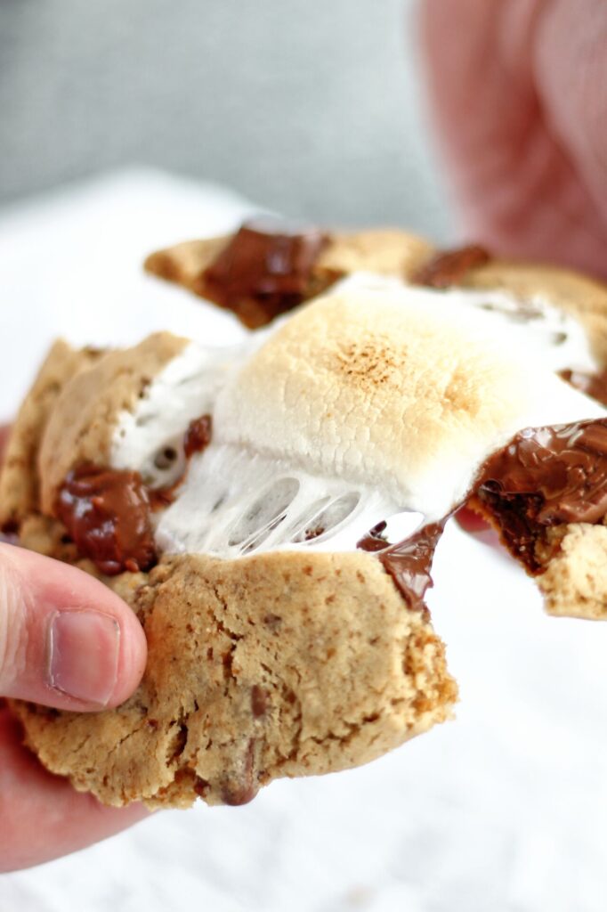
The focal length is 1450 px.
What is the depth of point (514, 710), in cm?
26.6
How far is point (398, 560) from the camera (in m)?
0.173
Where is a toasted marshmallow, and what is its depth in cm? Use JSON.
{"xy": [352, 413], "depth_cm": 18.4}
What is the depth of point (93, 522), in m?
0.196
